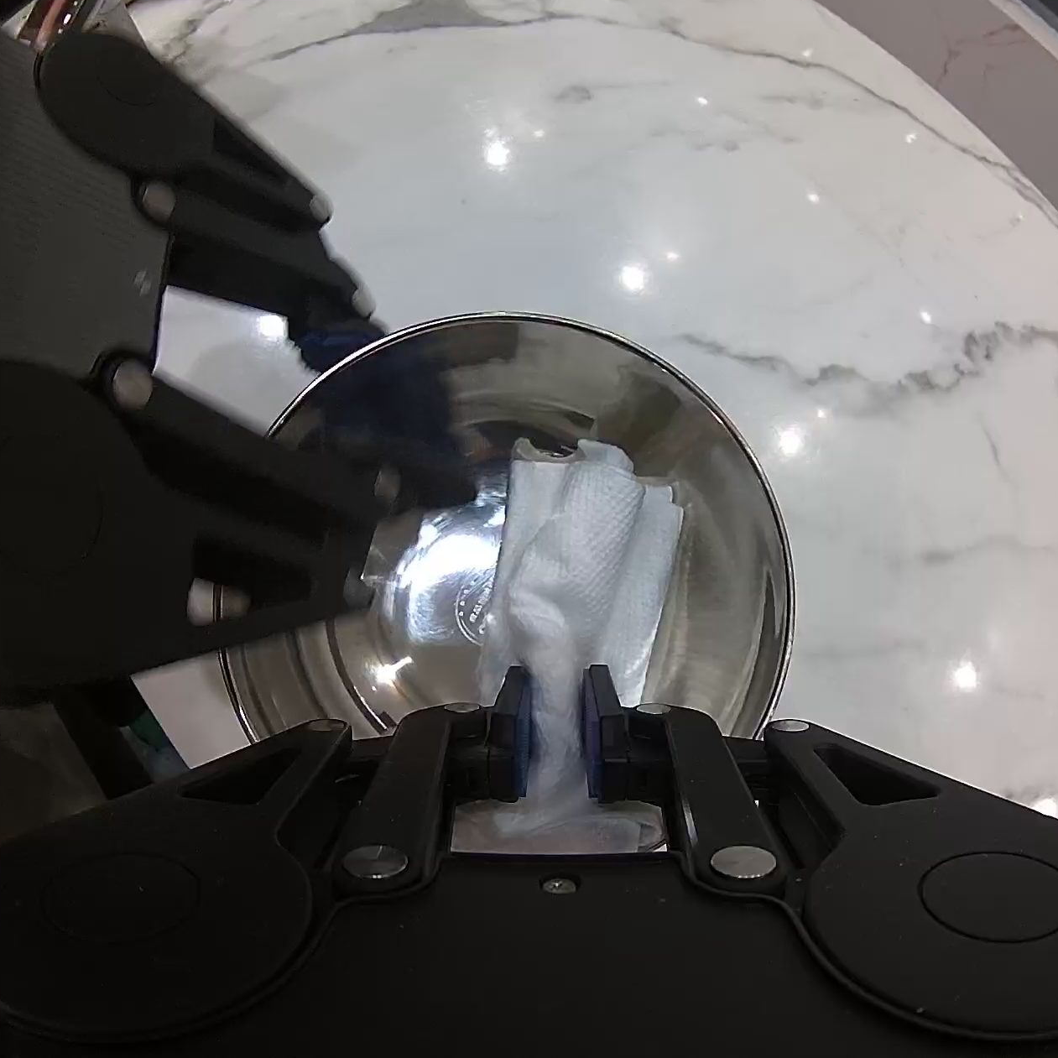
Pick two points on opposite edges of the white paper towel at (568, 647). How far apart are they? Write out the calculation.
True size ~ 4.0 cm
Opposite edges: (484, 642), (649, 653)
Size in pixels = sqrt((649 - 484)**2 + (653 - 642)**2) = 165 px
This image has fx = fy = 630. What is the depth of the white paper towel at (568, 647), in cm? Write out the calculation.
Distance from the camera = focal length * true size / size in pixels = 630 * 4.0 / 165 = 15.3 cm
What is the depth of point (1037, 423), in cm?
33.1
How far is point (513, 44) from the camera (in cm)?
37.6
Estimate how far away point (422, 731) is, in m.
0.088
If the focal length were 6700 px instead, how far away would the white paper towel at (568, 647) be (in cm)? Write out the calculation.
Distance from the camera = focal length * true size / size in pixels = 6700 * 4.0 / 165 = 162.4 cm
